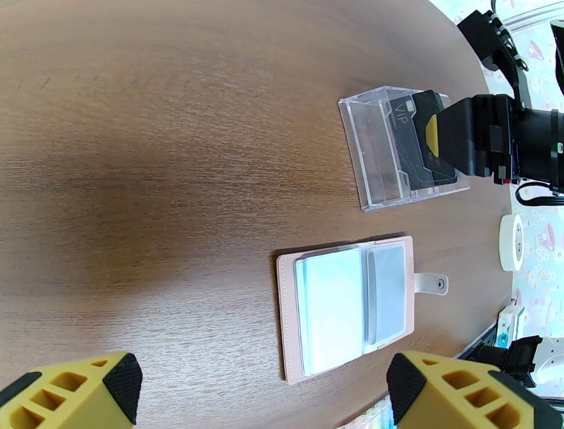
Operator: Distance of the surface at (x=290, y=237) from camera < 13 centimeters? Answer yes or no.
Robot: no
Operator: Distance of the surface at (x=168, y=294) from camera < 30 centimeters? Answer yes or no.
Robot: yes
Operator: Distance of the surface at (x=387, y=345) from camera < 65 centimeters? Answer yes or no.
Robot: yes
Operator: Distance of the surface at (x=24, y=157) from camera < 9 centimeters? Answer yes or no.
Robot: no
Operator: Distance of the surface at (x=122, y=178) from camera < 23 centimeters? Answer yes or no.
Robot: yes
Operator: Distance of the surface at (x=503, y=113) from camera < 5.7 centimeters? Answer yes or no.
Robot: no
